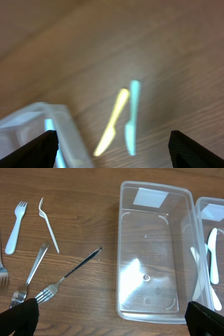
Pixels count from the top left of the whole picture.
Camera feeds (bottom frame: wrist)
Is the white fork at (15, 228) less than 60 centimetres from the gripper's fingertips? yes
